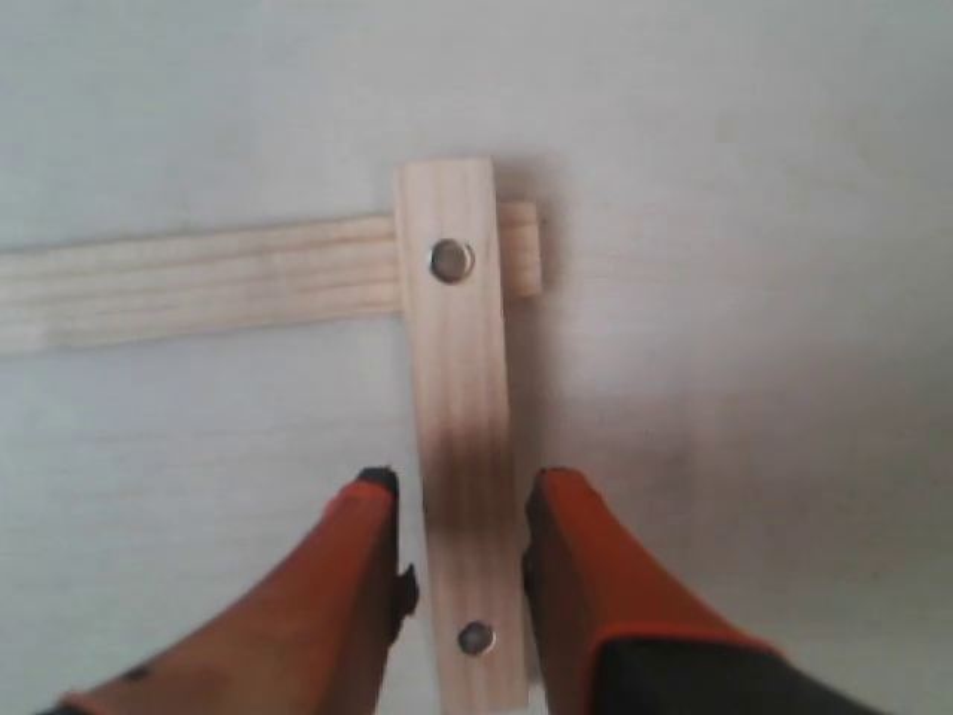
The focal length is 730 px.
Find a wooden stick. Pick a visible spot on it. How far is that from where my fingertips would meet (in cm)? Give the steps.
Where the fingertips would meet: pixel (471, 521), depth ≈ 12.0 cm
Wooden stick: pixel (124, 291), depth ≈ 13.6 cm
Ahead = object depth - fingertip depth = 13.6 - 12.0 = 1.6 cm
Right of the fingertips ≈ -6.4 cm
Down from the fingertips ≈ -3.8 cm
Straight-line distance = sqrt(ahead^2 + right^2 + down^2) = sqrt(1.6^2 + (-6.4)^2 + (-3.8)^2) = 7.6 cm
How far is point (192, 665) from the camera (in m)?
0.064
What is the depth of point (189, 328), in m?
0.135
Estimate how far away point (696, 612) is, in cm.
7.8
